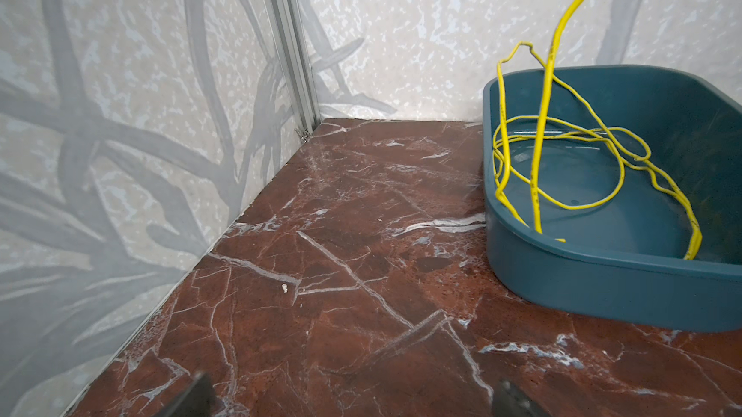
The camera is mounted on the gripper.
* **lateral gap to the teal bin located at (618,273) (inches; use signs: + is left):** -5.3
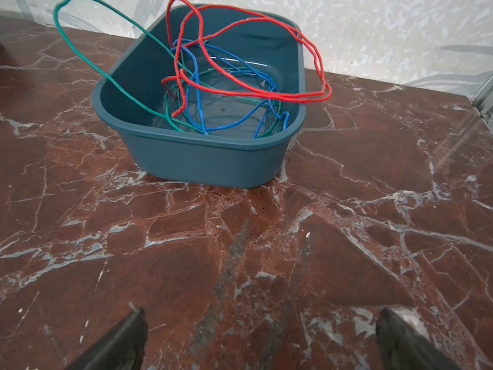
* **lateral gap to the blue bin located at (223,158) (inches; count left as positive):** +1.0
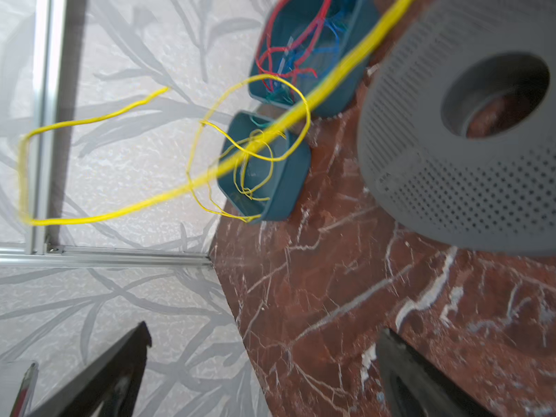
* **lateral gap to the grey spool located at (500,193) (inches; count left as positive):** -6.1
